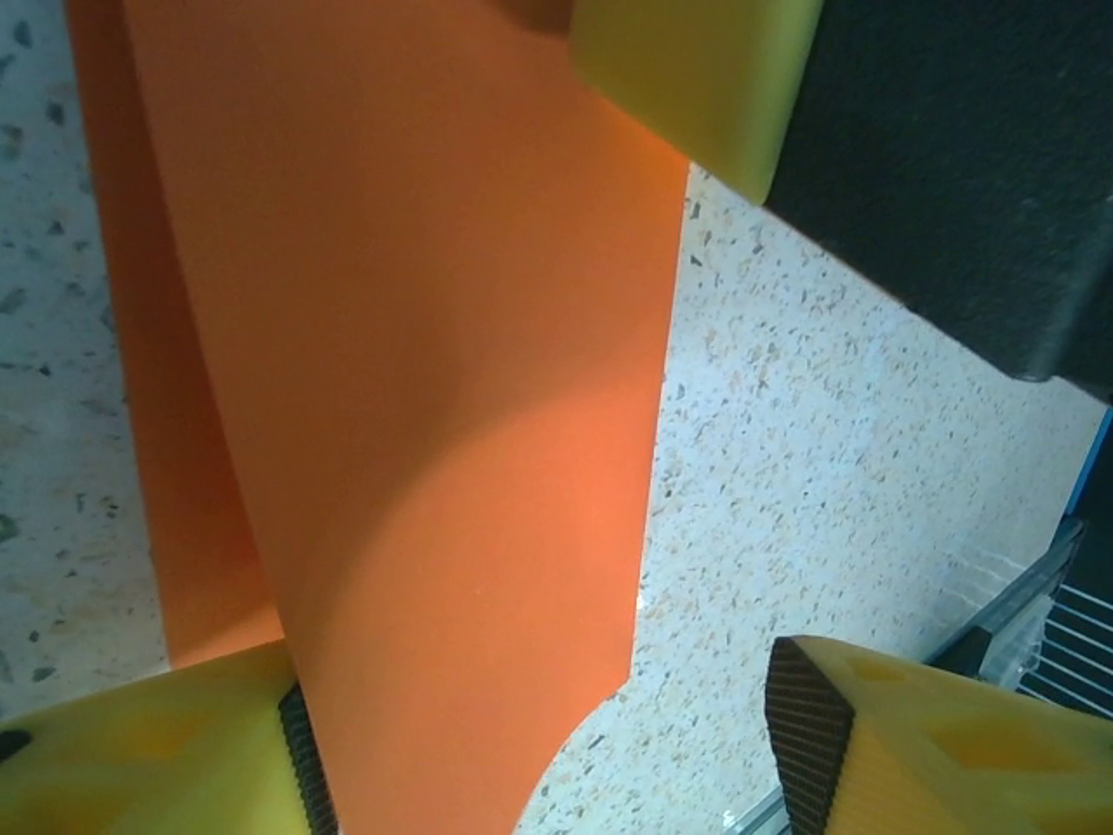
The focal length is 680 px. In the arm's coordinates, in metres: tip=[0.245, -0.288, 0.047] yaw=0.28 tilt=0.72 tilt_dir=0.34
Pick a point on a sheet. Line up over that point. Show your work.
Sheet: at (418, 400)
Where the gripper would land: (432, 550)
Gap right in the image ≈ 0.002 m
Gap up in the image ≈ 0.028 m
Image right, in the arm's axes = (cos(yaw), sin(yaw)) = (cos(0.28), sin(0.28)) = (0.961, 0.276)
Image up, in the arm's axes = (-sin(yaw), cos(yaw)) = (-0.276, 0.961)
Move = gap right · image right + gap up · image up = 0.002 · (0.961, 0.276) + 0.028 · (-0.276, 0.961) = (-0.006, 0.027) m
Goal = tip + move = (0.245, -0.288) + (-0.006, 0.027) = (0.239, -0.261) m
Distance to move = √((-0.006)² + 0.027²) = 0.028 m
Already lined up (within 0.02 m)? 0.028 ≥ 0.02, so no
